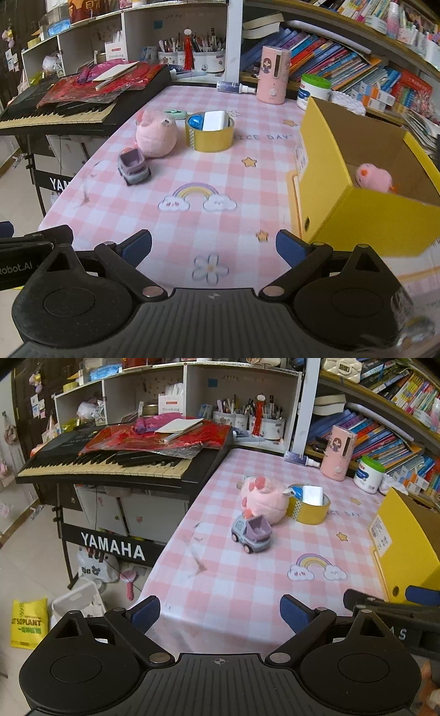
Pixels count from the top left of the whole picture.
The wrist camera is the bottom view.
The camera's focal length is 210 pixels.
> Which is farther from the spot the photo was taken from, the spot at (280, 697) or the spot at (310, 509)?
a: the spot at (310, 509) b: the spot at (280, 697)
a
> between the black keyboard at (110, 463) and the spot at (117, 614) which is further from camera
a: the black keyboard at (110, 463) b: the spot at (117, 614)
a
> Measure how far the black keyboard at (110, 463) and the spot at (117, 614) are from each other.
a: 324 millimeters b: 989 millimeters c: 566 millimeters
c
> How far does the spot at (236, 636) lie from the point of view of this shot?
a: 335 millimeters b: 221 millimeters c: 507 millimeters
b
